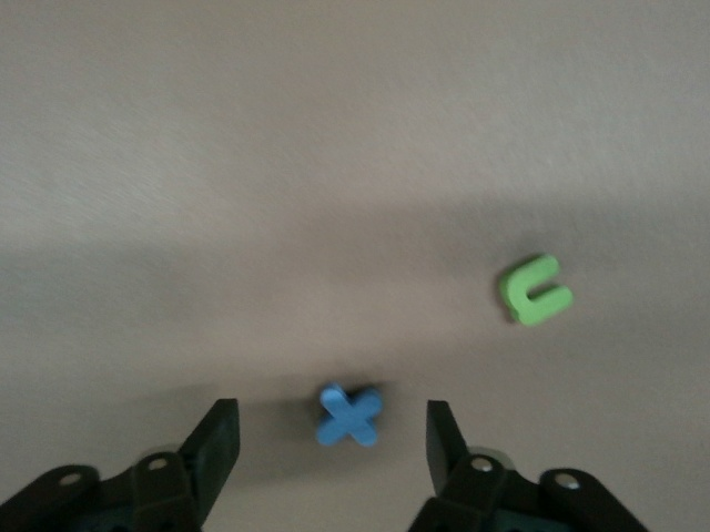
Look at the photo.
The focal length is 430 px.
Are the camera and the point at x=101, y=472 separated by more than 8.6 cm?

yes

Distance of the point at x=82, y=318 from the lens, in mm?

166

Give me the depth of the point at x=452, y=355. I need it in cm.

17.9

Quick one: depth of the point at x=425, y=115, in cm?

16.5

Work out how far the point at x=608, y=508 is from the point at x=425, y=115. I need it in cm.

13.6

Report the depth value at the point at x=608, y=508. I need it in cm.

9.4

